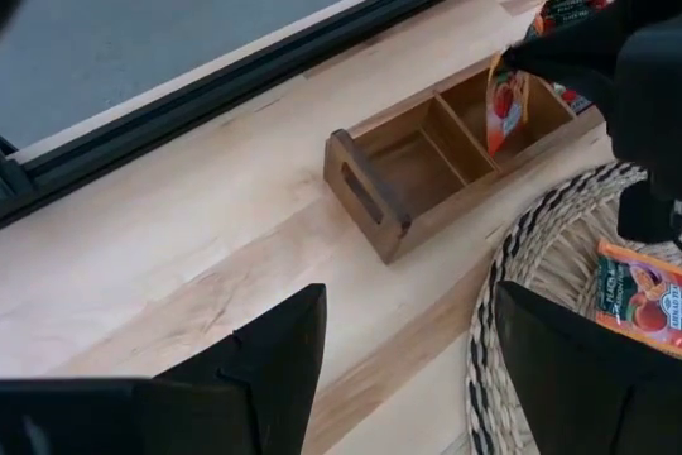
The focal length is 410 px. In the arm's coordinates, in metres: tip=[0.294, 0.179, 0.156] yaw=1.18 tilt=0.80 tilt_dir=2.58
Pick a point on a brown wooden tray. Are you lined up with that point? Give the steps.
Brown wooden tray: at (387, 190)
Spot straight below the gripper: (350, 370)
Error right in the picture ~ 0.010 m
Error up in the picture ~ 0.085 m
Picture right, in the arm's axes = (cos(yaw), sin(yaw)) = (cos(1.18), sin(1.18)) = (0.381, 0.925)
Picture up, in the arm's axes = (-sin(yaw), cos(yaw)) = (-0.925, 0.381)
Move = error right * picture right + error up * picture up = 0.010 * (0.381, 0.925) + 0.085 * (-0.925, 0.381) = (-0.075, 0.042) m
New position = tip + move = (0.294, 0.179) + (-0.075, 0.042) = (0.219, 0.221) m
Distance to move = sqrt((-0.075)**2 + 0.042**2) = 0.086 m
Lined up (within 0.02 m)? 0.086 >= 0.02, so no
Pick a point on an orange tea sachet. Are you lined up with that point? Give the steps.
Orange tea sachet: at (507, 108)
Spot straight below the gripper: (350, 370)
Error right in the picture ~ 0.089 m
Error up in the picture ~ 0.152 m
Picture right, in the arm's axes = (cos(yaw), sin(yaw)) = (cos(1.18), sin(1.18)) = (0.381, 0.925)
Picture up, in the arm's axes = (-sin(yaw), cos(yaw)) = (-0.925, 0.381)
Move = error right * picture right + error up * picture up = 0.089 * (0.381, 0.925) + 0.152 * (-0.925, 0.381) = (-0.107, 0.140) m
New position = tip + move = (0.294, 0.179) + (-0.107, 0.140) = (0.187, 0.319) m
Distance to move = sqrt((-0.107)**2 + 0.140**2) = 0.176 m
Lined up (within 0.02 m)? 0.176 >= 0.02, so no
